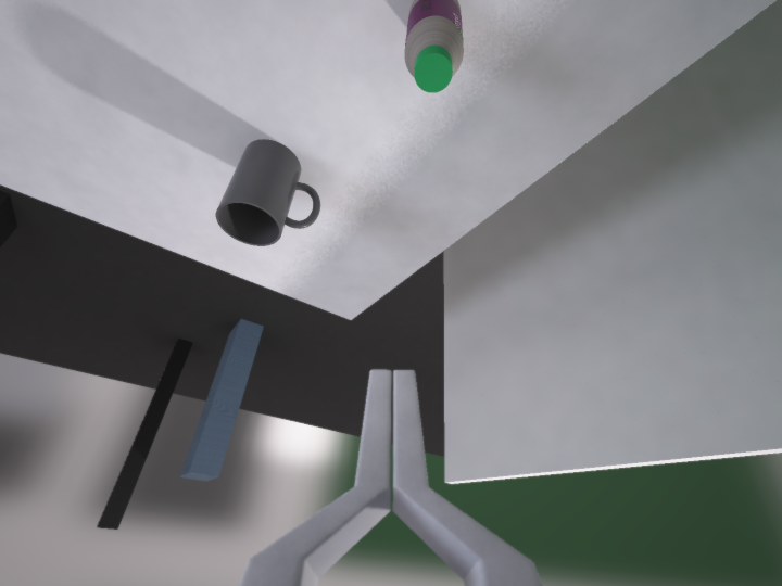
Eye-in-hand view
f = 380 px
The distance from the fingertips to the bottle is 0.29 m.
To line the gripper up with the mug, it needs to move 0.15 m left.
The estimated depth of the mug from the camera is 0.43 m.
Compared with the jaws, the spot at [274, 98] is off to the left.
